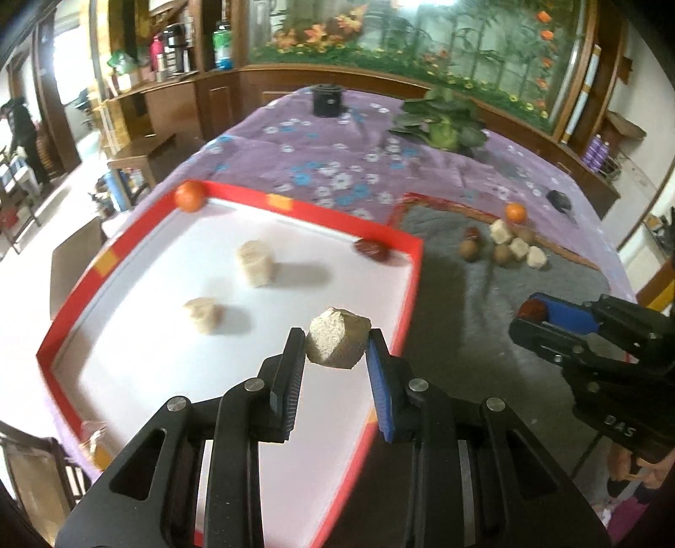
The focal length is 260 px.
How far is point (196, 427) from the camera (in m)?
0.06
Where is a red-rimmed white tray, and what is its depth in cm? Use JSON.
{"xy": [321, 215], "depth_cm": 22.8}
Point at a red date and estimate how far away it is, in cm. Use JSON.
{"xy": [373, 250], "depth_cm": 21.6}
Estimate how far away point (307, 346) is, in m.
0.11
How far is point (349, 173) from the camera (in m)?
0.32
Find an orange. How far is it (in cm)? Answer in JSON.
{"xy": [190, 196], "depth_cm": 23.7}
